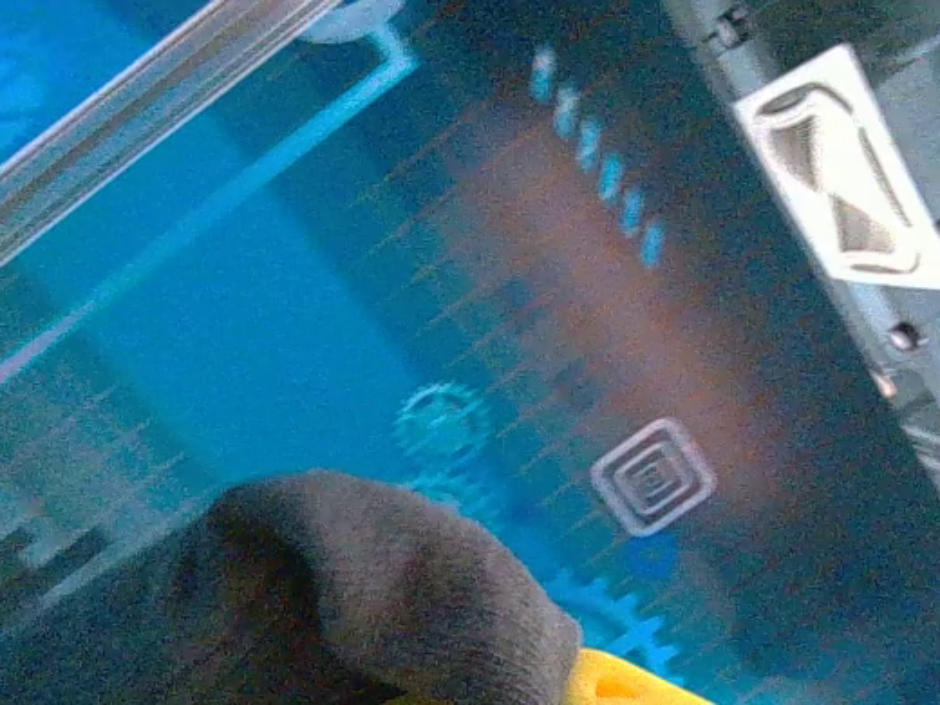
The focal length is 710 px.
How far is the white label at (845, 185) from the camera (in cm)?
253.9
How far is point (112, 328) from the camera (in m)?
0.562
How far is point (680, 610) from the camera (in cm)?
68.0
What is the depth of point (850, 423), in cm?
64.2
